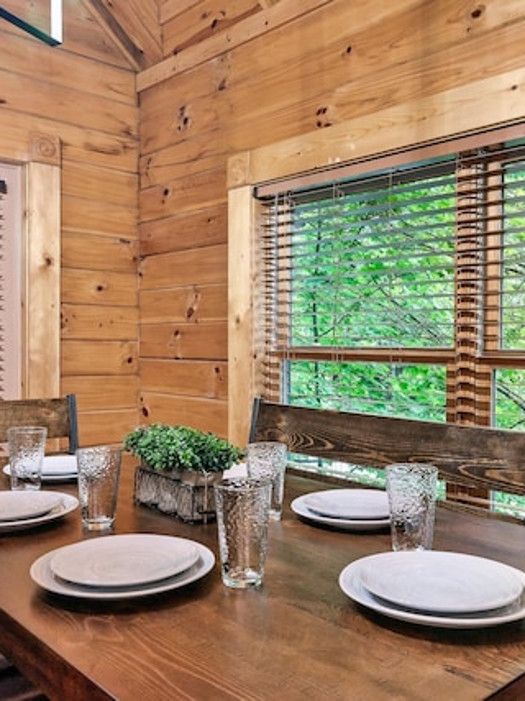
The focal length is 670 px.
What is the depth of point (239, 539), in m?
0.95
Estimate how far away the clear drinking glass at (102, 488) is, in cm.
124.3
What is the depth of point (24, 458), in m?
1.50
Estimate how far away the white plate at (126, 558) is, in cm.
100.0
